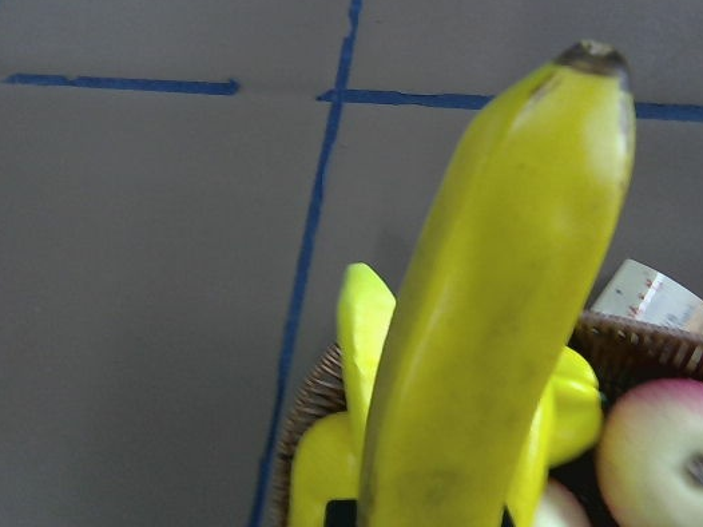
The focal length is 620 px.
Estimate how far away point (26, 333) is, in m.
0.510
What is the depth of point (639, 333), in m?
0.309
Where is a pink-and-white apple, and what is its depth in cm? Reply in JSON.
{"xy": [688, 456], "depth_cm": 25.8}
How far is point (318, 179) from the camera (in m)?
0.443
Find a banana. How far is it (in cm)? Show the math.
Position in the image: (516, 233)
Opposite edges: (413, 258), (573, 322)
Size in pixels = sqrt((573 - 413)^2 + (322 - 258)^2) = 172 px
Real size ≈ 3.1 cm
Distance from the camera = focal length * real size / size in pixels = 620 * 3.1 / 172 = 11.2 cm
